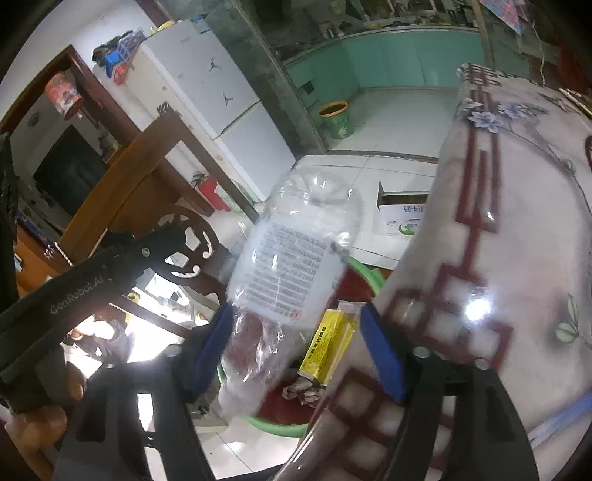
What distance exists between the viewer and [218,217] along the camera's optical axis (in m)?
1.88

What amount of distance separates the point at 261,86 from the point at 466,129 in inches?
61.86

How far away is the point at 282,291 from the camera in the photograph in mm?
103

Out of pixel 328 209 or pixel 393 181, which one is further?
pixel 393 181

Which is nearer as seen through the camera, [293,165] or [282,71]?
[282,71]

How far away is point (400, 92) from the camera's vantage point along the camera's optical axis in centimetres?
182.3

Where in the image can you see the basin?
[285,423]

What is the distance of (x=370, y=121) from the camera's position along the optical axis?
169.2 cm

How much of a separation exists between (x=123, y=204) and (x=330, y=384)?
477mm

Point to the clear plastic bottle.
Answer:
[292,266]

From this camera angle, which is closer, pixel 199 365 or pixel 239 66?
pixel 199 365

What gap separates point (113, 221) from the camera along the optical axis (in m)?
0.35

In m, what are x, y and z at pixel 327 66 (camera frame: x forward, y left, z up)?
(1.677, -0.300, 1.789)

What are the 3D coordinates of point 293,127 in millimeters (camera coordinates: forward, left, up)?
(1605, 23, 961)

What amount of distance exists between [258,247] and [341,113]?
5.936 ft

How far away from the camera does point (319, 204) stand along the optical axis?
0.362ft

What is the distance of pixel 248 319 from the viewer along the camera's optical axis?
0.11 metres

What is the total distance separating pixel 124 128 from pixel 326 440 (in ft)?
6.23

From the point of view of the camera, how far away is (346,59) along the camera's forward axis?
185.1 centimetres
